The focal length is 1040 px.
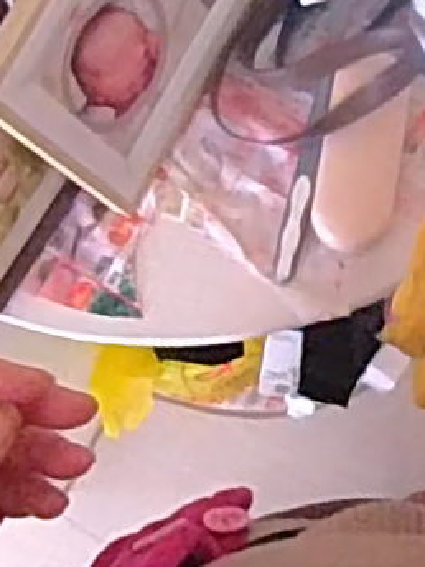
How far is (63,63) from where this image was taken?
57.7 centimetres

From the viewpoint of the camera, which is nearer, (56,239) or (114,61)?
(114,61)

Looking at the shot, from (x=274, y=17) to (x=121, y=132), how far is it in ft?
0.433

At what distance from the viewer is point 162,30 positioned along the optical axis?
2.075 feet

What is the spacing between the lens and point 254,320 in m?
0.666

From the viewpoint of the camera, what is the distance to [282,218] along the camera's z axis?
661mm

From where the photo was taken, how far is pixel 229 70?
0.685 m

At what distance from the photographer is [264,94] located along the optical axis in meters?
0.682

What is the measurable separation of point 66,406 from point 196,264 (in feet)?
1.038

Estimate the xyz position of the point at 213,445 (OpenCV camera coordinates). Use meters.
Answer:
(0.002, 0.185, 1.209)

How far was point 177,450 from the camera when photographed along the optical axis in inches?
47.11

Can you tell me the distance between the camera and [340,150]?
647 millimetres

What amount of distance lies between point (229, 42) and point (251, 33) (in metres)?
0.016

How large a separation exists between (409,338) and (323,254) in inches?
8.82

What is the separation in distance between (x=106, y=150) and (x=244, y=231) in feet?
0.347

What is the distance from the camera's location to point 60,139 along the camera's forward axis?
588mm

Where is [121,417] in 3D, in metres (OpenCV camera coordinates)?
(-0.101, 0.149, 1.189)

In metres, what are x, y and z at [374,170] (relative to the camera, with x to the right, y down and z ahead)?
(0.102, -0.071, 0.647)

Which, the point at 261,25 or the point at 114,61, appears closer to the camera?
the point at 114,61

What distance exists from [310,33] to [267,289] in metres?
0.171
